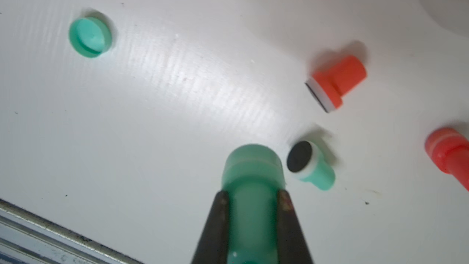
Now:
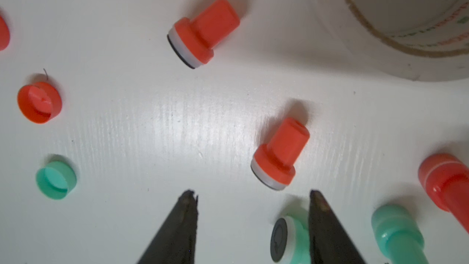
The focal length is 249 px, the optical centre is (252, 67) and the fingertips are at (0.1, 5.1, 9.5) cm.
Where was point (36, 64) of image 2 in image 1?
out of view
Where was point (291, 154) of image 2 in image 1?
[347, 85]
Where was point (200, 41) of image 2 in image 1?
out of view
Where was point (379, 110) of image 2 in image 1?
[423, 78]
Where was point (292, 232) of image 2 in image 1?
[315, 155]
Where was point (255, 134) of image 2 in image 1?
[310, 60]
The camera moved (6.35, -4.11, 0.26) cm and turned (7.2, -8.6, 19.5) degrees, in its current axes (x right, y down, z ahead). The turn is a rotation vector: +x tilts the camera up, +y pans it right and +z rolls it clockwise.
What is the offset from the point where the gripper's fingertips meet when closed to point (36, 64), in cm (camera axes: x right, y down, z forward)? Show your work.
Match in image 1: out of view, so can't triangulate
Depth ≈ 16.7 cm
Right of the camera ≈ -14.6 cm
Down from the camera ≈ -0.1 cm
Offset = (right, down, depth) − fingertips = (-14.6, -0.1, 16.7) − (0.1, 5.1, 9.5) = (-14.7, -5.2, 7.2) cm
Is that point where the fingertips would close? no
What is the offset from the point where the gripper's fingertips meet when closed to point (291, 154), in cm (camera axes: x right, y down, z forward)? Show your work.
Match in image 1: (347, 85)
Lens distortion: small
Corrected for the turn = (347, 85) rotated by (-7.2, 8.6, -19.5) degrees = (399, 76)
Parallax in x = 399 − 291 = 108 px
Pixels from centre = 399 − 252 = 147 px
Depth = (focal length × move right − pixels from centre × move ahead) ÷ parallax = (249 × 6.35 − 147 × 0.26) ÷ 108 = (1581.15 − 38.22) ÷ 108 = 1542.93 ÷ 108 = 14.3 cm
Right of the camera ≈ 2.3 cm
Down from the camera ≈ 4.7 cm
Offset = (right, down, depth) − fingertips = (2.3, 4.7, 14.3) − (0.1, 5.1, 9.5) = (2.2, -0.4, 4.8) cm
Is that point where the fingertips would close? no
